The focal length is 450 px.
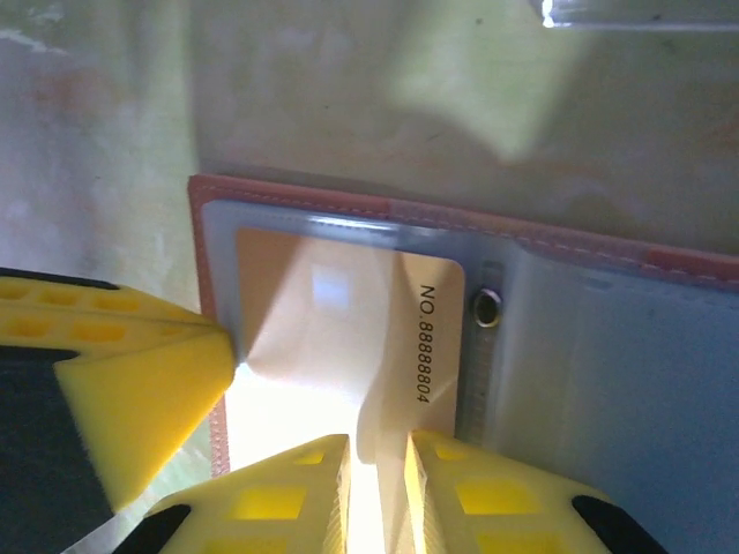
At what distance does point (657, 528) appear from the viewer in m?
0.072

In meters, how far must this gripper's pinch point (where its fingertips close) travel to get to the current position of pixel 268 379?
0.038

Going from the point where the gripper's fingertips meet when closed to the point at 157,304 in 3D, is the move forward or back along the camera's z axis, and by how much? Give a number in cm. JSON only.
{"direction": "forward", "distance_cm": 2.4}

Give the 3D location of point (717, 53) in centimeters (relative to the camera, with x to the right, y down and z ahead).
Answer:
(4.2, -2.7, 5.4)

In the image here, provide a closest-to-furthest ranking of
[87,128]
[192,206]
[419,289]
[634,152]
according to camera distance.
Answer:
1. [634,152]
2. [419,289]
3. [192,206]
4. [87,128]

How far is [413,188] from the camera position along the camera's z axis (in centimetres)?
8.3

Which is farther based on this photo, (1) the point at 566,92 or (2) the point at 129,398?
(2) the point at 129,398

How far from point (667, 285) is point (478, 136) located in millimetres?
36

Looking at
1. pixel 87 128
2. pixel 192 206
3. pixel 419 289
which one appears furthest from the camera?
pixel 87 128

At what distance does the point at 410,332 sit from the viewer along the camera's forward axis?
0.086 metres

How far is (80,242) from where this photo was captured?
17.0 centimetres

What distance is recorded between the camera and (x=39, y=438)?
80 millimetres

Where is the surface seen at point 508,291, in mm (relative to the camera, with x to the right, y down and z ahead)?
(23, 2, 76)

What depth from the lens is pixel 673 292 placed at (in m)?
0.062

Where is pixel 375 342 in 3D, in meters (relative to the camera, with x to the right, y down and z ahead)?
(0.001, 0.013, 0.091)

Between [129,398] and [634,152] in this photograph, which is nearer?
[634,152]

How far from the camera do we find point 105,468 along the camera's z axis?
8.7 cm

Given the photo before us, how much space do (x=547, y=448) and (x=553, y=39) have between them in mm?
66

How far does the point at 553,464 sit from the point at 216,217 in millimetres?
91

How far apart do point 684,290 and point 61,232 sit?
0.204 m

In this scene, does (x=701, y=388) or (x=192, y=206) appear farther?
(x=192, y=206)

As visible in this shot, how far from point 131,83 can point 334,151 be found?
0.242ft

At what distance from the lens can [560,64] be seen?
0.064 metres

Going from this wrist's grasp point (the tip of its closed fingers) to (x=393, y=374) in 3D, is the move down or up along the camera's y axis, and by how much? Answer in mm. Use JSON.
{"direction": "up", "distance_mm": 17}

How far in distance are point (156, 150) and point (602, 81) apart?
113 millimetres

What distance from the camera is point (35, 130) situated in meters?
0.165

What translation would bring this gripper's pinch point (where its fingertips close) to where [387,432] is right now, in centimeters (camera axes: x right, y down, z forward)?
(0.1, -0.3, 0.3)
